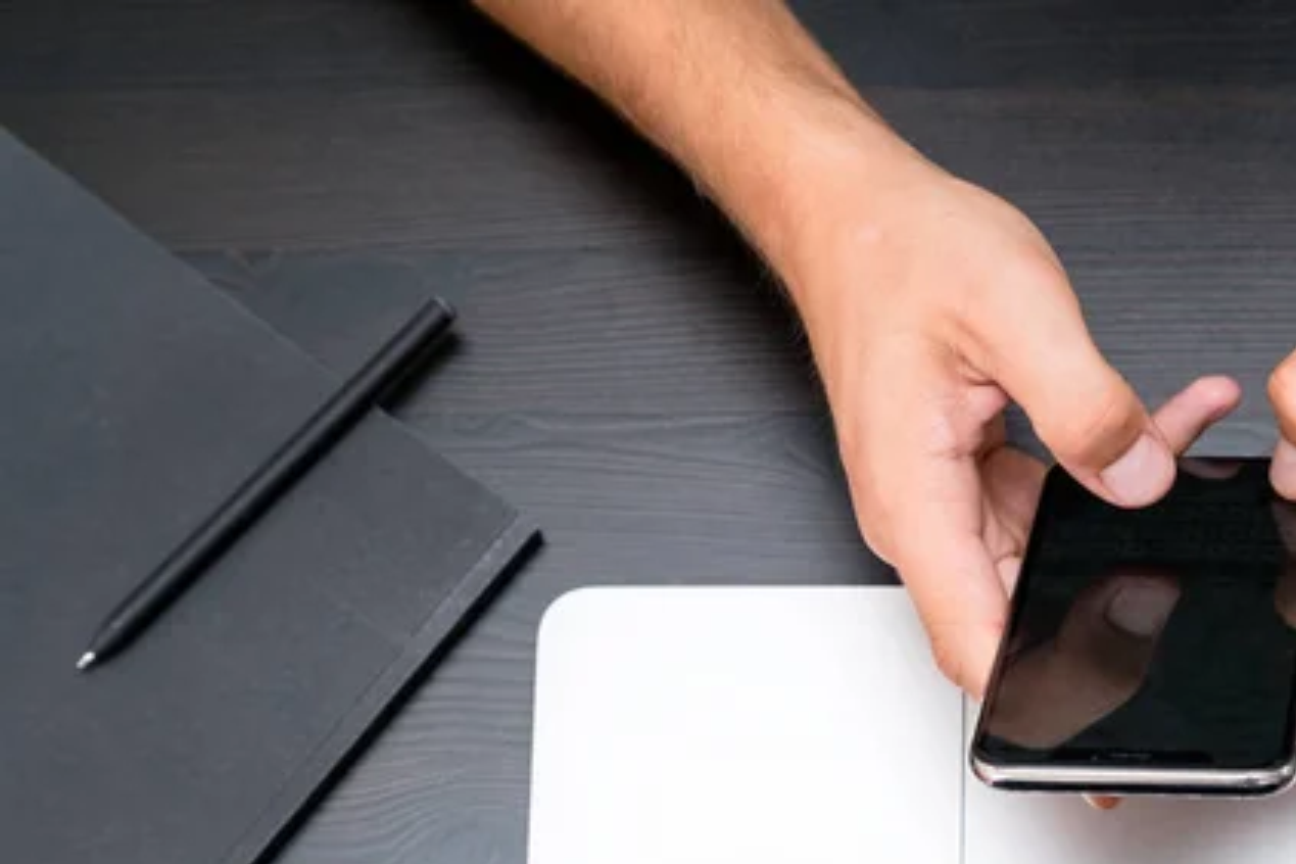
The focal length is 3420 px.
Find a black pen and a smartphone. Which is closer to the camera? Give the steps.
Black pen: pixel (271, 479), depth ≈ 87.0 cm
Smartphone: pixel (1162, 638), depth ≈ 76.9 cm
Comparison: 76.9 < 87.0
Closer to the camera: smartphone
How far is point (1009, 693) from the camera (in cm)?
75.7
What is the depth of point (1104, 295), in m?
0.888
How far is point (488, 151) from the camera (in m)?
0.916
